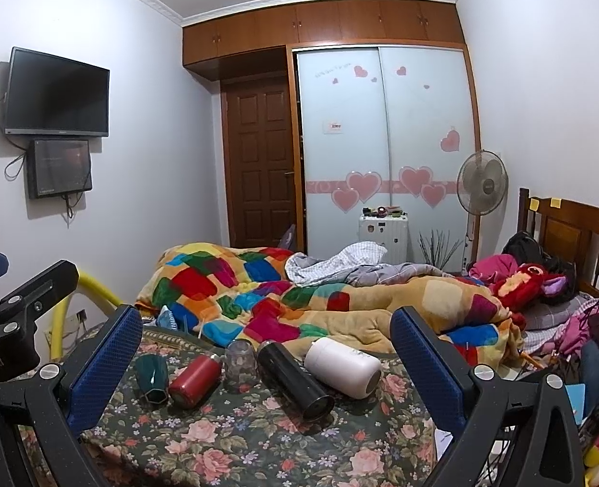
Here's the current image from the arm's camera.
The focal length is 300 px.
- Taking the floral tablecloth at <253, 451> as the reference, how far behind it is the red cup at <195, 380> in depth?
1: 20.6 cm 2: 41.3 cm 3: 10.2 cm
- 3
- Which of the patchwork quilt at <272, 298> and the black flask at <294, 379> is at the front, depth-wise?
1: the patchwork quilt 2: the black flask
- 2
- If I'm looking through this camera, how far away is the white flask at <342, 367>?
1: 49.4 cm 2: 96.8 cm
- 1
- What's the camera depth reading for the surface at <202, 1>?
1: 183.3 cm 2: 90.0 cm
- 1
